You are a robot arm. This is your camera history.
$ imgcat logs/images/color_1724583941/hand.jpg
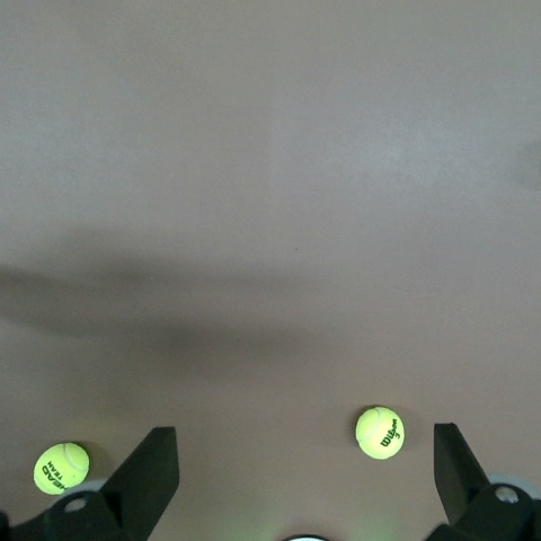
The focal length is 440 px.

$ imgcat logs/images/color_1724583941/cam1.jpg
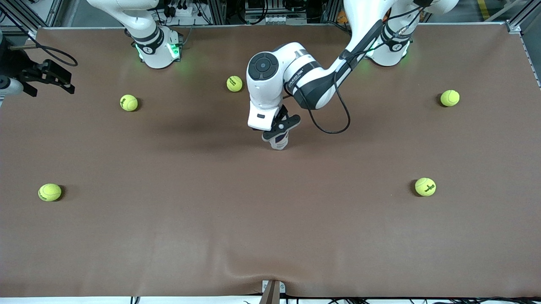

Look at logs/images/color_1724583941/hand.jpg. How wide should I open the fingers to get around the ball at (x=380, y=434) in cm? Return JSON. {"estimate_cm": 6.9}
